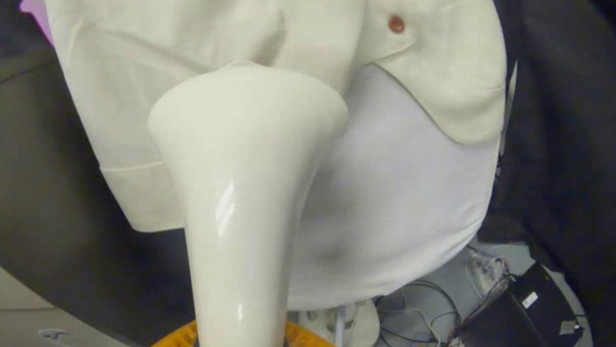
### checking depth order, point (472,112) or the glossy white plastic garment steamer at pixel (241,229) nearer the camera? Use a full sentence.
Comparing point (472,112) with the glossy white plastic garment steamer at pixel (241,229), the nearer to the camera is the glossy white plastic garment steamer at pixel (241,229).

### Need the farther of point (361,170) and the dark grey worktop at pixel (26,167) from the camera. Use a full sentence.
When point (361,170) and the dark grey worktop at pixel (26,167) are compared by camera distance, the farther is point (361,170).

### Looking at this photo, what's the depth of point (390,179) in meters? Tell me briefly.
Along the camera's viewing axis, point (390,179) is 0.266m out.

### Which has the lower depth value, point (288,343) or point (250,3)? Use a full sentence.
Weighing point (288,343) against point (250,3) for camera distance, the nearer is point (288,343).

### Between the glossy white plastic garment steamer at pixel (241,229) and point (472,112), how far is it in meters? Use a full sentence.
From point (472,112) to the glossy white plastic garment steamer at pixel (241,229) it is 0.266m.

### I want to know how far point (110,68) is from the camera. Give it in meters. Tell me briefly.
Along the camera's viewing axis, point (110,68) is 0.158m out.

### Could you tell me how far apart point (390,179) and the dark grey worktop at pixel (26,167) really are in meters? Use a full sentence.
The dark grey worktop at pixel (26,167) lies at a distance from point (390,179) of about 0.291m.

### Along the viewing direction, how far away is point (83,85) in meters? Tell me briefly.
Point (83,85) appears at a camera distance of 0.155m.

